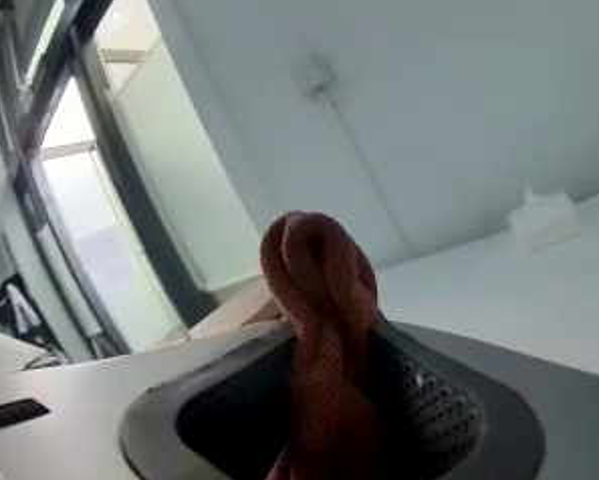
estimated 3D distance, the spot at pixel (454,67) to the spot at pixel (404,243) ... 413 mm
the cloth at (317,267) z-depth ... 107 mm
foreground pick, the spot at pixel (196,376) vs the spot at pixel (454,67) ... the spot at pixel (196,376)
